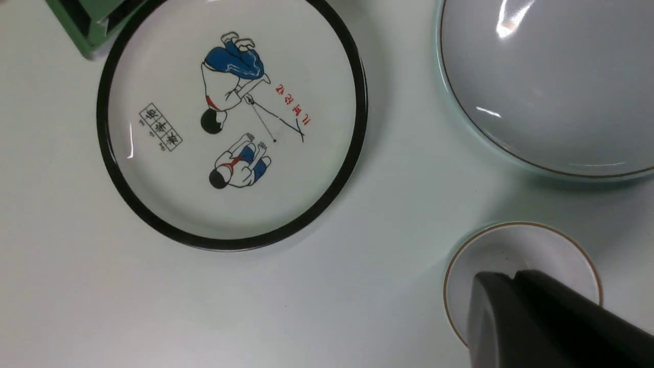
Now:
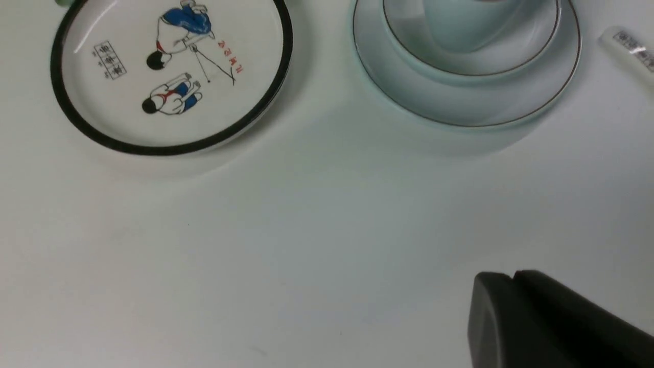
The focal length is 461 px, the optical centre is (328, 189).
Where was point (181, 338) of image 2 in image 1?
out of view
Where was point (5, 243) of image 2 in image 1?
[114, 338]
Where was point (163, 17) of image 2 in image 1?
[206, 62]
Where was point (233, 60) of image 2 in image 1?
[297, 109]
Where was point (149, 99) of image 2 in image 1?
[215, 171]
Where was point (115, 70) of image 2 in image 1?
[170, 139]
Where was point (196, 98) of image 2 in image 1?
[266, 164]
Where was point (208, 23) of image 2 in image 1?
[260, 63]
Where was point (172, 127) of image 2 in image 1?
[247, 203]
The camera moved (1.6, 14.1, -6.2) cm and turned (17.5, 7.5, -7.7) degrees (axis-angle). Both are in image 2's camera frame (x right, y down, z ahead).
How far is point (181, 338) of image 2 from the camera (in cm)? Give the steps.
Same point in image 1: out of view, so can't triangulate
Depth ≈ 30.9 cm
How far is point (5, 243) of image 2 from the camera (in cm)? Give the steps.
Same point in image 1: (114, 338)
Lens distortion: small
Corrected for the turn = (114, 338) rotated by (-17.5, -7.5, 7.7) degrees = (-43, 493)
Disparity in y = 493 - 243 = 250 px
Pixels from centre = 493 - 189 = 304 px
Depth = (focal length * move down - pixels from centre * move ahead) / disparity = (461 * 14.1 - 304 * (-6.2)) / 250 = (6500.1 - (-1884.8)) / 250 = 8384.9 / 250 = 33.5 cm
